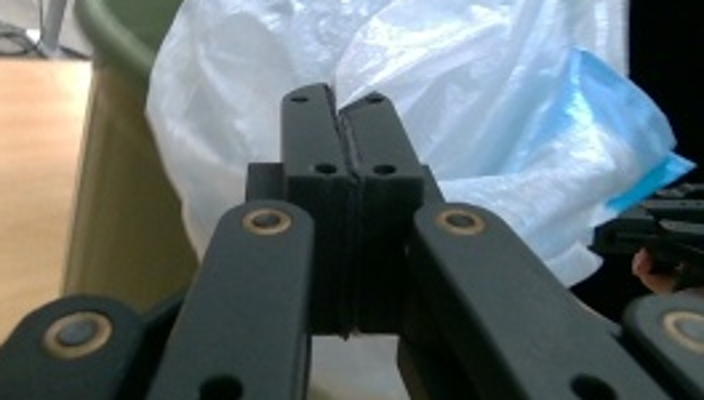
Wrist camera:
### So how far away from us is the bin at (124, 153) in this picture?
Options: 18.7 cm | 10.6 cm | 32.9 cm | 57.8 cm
18.7 cm

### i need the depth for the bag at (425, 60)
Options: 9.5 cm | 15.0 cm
15.0 cm

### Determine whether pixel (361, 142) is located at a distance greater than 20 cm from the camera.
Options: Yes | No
No

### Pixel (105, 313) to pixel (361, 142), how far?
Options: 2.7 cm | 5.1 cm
5.1 cm

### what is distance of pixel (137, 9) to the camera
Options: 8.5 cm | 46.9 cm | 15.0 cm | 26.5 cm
26.5 cm

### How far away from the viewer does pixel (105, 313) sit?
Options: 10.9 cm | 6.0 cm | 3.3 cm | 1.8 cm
6.0 cm

